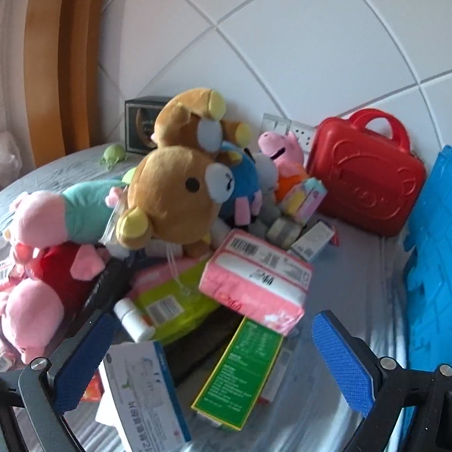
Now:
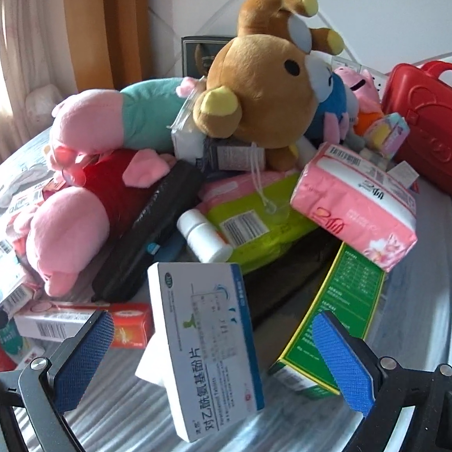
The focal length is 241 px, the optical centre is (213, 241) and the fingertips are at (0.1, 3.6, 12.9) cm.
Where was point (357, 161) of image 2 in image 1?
[254, 249]
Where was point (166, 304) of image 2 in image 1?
[108, 374]
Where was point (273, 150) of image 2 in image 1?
[186, 245]
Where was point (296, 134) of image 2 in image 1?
[201, 233]
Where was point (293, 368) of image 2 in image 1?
[203, 413]
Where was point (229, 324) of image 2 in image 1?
[155, 384]
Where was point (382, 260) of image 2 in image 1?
[277, 327]
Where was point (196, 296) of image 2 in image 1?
[129, 367]
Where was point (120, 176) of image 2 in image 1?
[69, 270]
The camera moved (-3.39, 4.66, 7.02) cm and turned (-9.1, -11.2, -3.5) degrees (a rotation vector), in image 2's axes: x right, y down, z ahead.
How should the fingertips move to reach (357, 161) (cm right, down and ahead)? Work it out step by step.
Same point in image 1: (254, 249)
Lens distortion: too large to triangulate
Estimated depth: about 18.7 cm
Right of the camera: about 13.5 cm
Down from the camera: about -7.5 cm
From the fingertips = (right, down, depth) - fingertips = (13.5, -7.5, 18.7) - (0.1, 3.6, 12.9) = (13.4, -11.1, 5.8) cm
If I closed now, would that point be between the fingertips? no
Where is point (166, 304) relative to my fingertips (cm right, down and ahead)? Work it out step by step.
Same point in image 1: (108, 374)
Lens distortion: too large to triangulate
Estimated depth: about 14.7 cm
Right of the camera: about -3.0 cm
Down from the camera: about 4.0 cm
From the fingertips = (right, down, depth) - fingertips = (-3.0, 4.0, 14.7) - (0.1, 3.6, 12.9) = (-3.1, 0.4, 1.8) cm
If I closed now, would that point be between the fingertips? no
